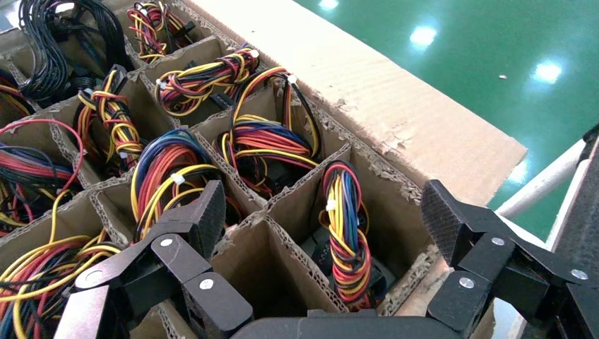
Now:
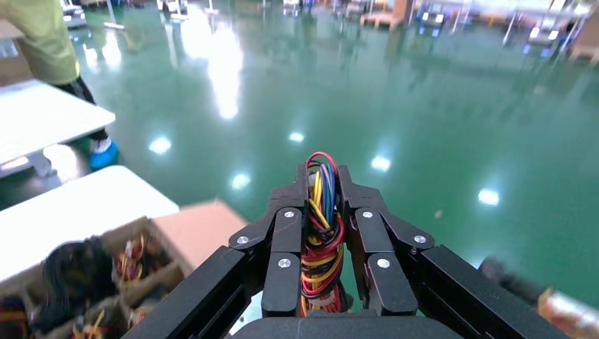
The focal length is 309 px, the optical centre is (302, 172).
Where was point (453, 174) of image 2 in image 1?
[530, 28]
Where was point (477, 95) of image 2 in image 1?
out of view
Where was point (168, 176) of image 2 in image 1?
hidden
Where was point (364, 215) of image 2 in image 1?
on the gripper
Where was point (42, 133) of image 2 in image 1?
out of view
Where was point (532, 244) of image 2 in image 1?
out of view
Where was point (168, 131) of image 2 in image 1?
out of view
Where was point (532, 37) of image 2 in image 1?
out of view
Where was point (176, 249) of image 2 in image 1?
[212, 17]
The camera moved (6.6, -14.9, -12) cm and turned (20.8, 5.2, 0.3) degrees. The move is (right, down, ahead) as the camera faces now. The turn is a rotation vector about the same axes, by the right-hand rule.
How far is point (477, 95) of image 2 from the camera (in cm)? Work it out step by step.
Same point in image 1: out of view, so can't triangulate
Depth ≈ 342.7 cm
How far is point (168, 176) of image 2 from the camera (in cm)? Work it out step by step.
Same point in image 1: hidden, so can't triangulate
Depth ≈ 198.5 cm
